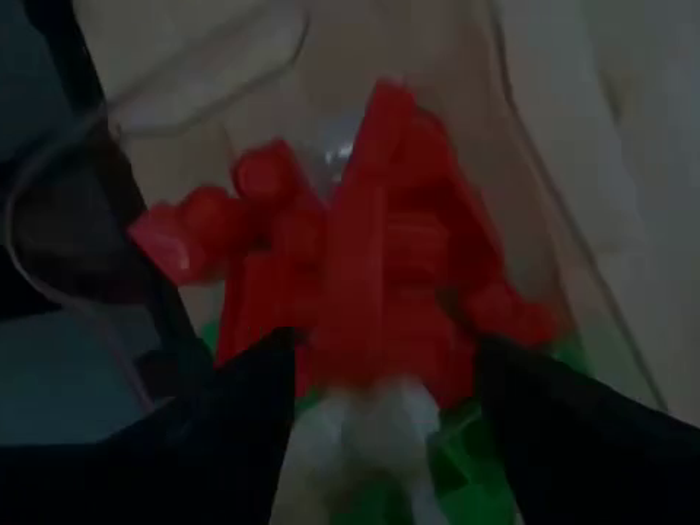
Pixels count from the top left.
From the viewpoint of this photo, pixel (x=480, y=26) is 22.9 centimeters away.
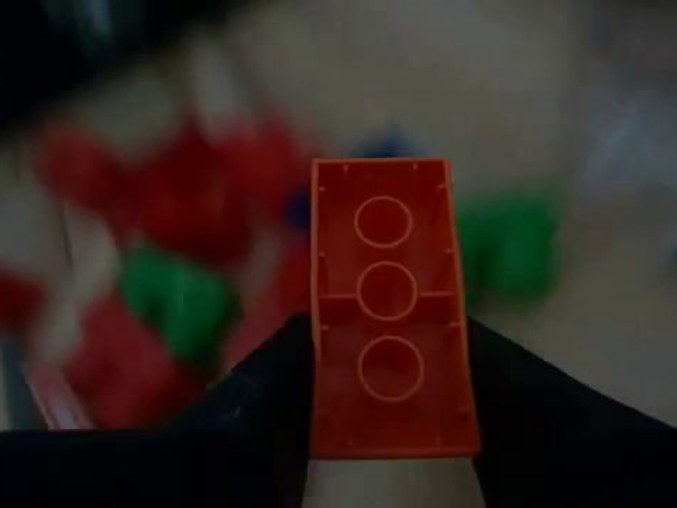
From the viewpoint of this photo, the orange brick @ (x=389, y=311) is 9.6 centimeters away.
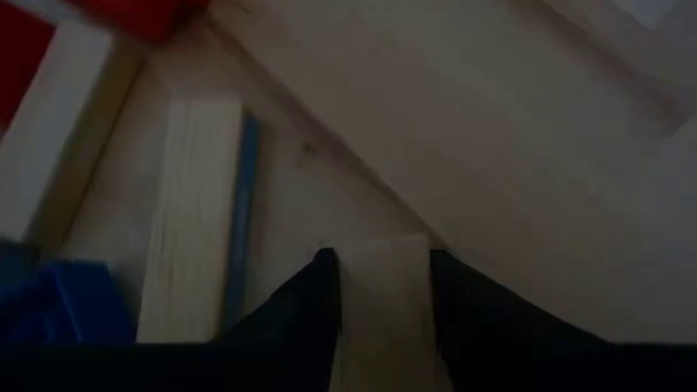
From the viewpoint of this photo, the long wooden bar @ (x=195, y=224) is 10.6 centimeters away.
